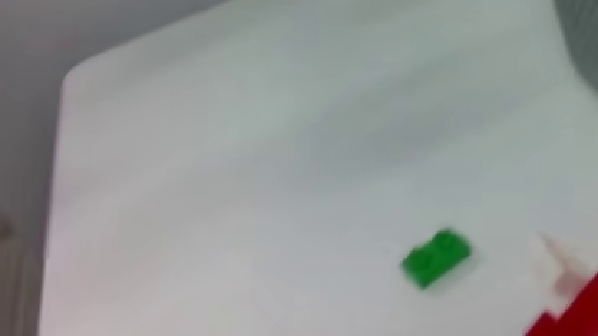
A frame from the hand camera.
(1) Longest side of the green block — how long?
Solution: 3.1 centimetres
